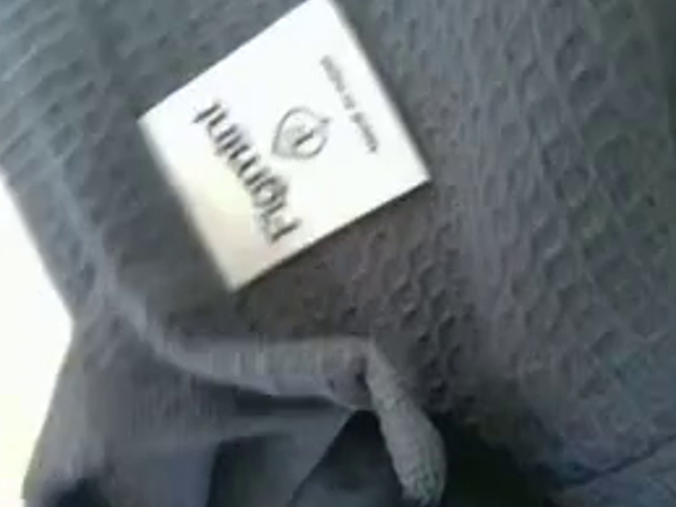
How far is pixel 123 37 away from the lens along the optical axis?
12.0cm

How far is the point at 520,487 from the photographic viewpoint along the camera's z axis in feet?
0.249

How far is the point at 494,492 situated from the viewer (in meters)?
0.076

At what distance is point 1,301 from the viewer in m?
0.161
